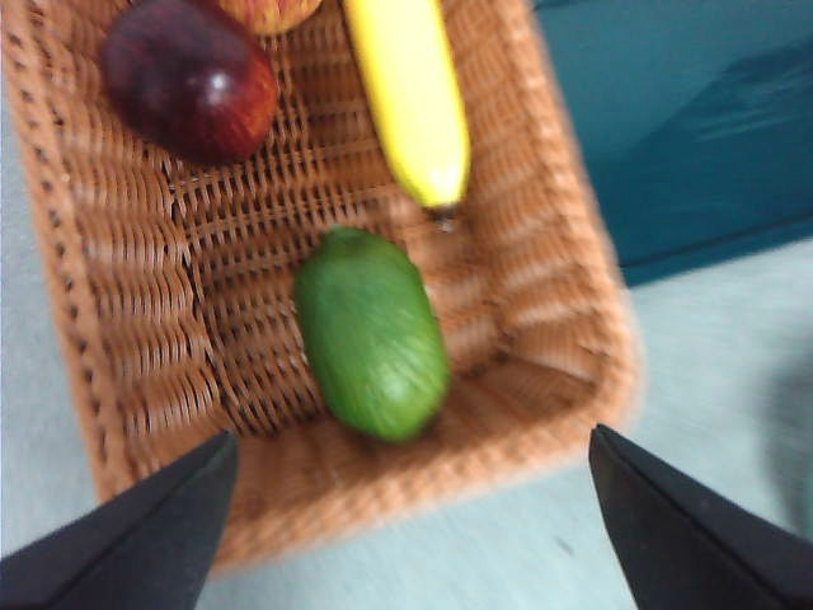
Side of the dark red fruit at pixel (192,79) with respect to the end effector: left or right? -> I'm going with left.
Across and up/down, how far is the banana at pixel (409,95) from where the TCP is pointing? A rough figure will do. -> Slide 0 cm to the left and 7 cm up.
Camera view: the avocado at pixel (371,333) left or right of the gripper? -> Left!
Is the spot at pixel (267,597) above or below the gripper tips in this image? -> In the image, the spot at pixel (267,597) is below the gripper tips.
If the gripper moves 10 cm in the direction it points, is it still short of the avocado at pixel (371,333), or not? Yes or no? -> no
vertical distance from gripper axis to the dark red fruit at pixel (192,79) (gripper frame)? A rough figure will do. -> 7 cm up.
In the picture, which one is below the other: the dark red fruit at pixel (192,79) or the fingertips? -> The fingertips appear below the dark red fruit at pixel (192,79) in the picture.
